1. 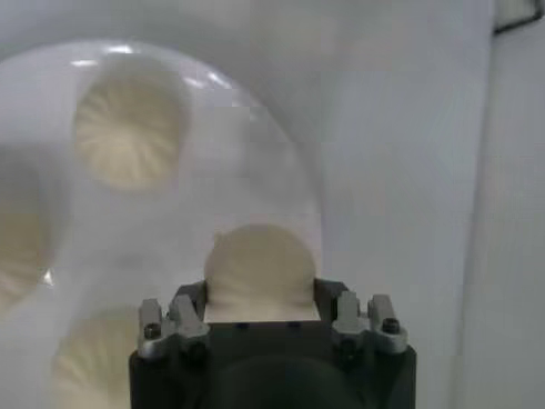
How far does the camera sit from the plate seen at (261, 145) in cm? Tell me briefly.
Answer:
The plate seen at (261, 145) sits about 31 centimetres away.
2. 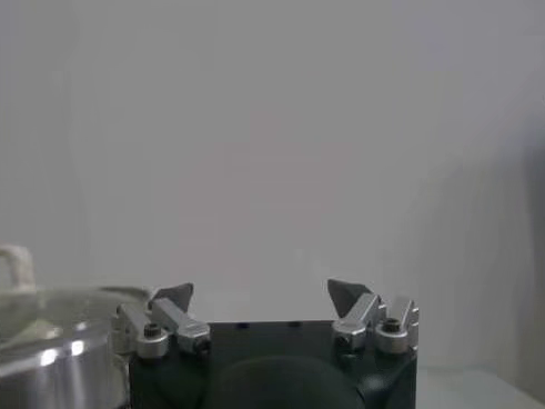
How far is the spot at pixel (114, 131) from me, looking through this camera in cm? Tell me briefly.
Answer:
Looks like 57 centimetres.
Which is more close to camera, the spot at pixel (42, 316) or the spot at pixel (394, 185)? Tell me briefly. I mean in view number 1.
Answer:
The spot at pixel (42, 316) is nearer the lens.
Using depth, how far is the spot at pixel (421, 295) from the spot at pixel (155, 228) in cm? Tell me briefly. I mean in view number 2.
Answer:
The distance is about 44 centimetres.
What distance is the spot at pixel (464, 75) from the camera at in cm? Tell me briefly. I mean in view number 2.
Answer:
About 63 centimetres from the camera.
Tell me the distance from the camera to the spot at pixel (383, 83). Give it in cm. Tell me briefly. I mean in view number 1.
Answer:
It's 37 centimetres away.
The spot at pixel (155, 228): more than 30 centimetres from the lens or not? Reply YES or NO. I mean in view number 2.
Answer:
YES
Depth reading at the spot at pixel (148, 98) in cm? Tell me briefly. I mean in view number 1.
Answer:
The camera is 26 centimetres from the spot at pixel (148, 98).
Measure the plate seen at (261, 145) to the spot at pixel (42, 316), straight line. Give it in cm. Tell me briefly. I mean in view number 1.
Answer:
approx 22 centimetres
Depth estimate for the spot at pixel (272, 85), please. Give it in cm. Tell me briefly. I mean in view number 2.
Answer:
Maybe 60 centimetres.
